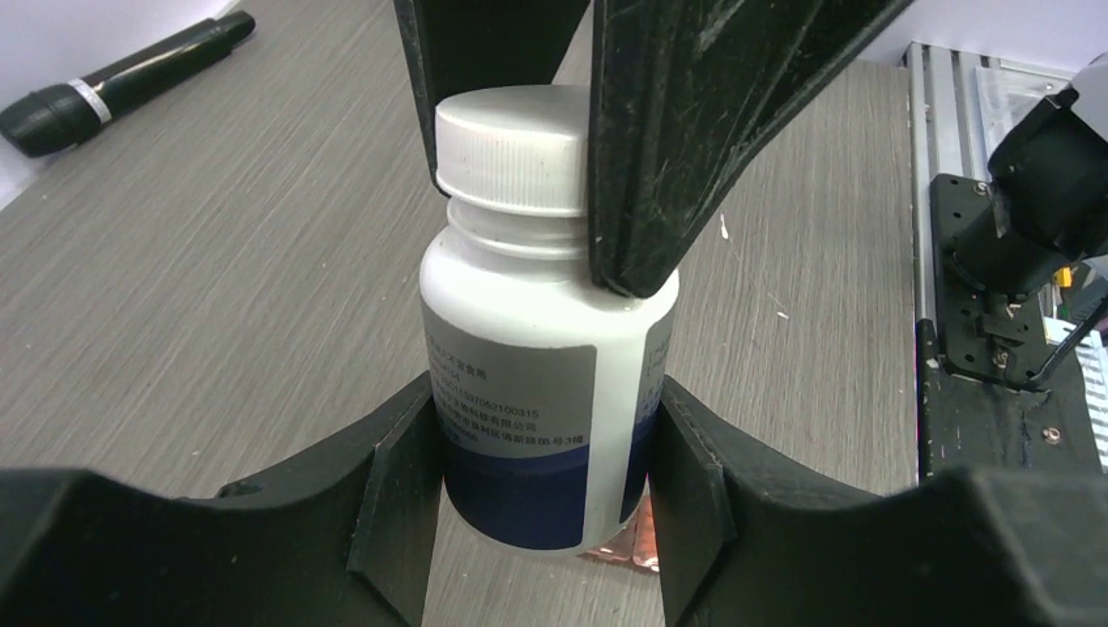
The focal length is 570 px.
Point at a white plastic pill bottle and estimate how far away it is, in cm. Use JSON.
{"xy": [548, 346], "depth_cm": 9.3}
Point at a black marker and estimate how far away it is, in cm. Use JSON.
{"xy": [63, 114], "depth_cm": 46.1}
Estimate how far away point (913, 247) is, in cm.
46.1
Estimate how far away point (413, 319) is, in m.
0.405
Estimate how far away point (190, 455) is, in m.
0.348
